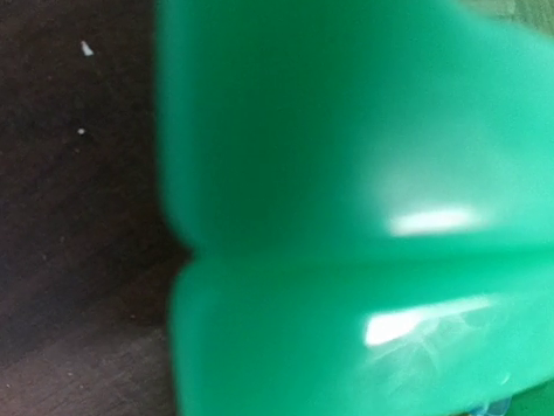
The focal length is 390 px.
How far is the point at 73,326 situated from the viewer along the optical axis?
0.341ft

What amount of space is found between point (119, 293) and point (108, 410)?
47mm

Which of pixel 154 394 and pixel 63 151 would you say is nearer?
pixel 63 151

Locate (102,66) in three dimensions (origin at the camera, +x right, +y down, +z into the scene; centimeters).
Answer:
(-4.4, -3.7, 8.9)

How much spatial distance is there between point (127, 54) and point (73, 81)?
0.016 m

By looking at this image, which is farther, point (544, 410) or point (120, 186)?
point (544, 410)

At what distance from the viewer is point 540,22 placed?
0.295 ft

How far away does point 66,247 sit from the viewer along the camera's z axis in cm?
9.8

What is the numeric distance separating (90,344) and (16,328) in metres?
0.024

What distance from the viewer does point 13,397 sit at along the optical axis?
10.3 centimetres

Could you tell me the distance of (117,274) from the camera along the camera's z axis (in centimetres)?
10.4

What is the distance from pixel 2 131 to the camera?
85 millimetres

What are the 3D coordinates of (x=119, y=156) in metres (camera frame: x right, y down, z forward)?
(-0.041, -0.014, 0.097)

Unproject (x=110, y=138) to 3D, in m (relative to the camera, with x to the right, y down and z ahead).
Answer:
(-0.043, -0.018, 0.095)

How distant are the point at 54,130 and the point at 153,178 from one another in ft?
0.099

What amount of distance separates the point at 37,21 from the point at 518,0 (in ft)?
0.430

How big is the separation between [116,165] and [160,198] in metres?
0.015

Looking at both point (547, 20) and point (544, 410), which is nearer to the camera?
point (547, 20)

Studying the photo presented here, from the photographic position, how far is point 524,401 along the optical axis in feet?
0.413

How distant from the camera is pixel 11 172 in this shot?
8.8cm

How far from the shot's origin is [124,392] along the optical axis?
114 mm
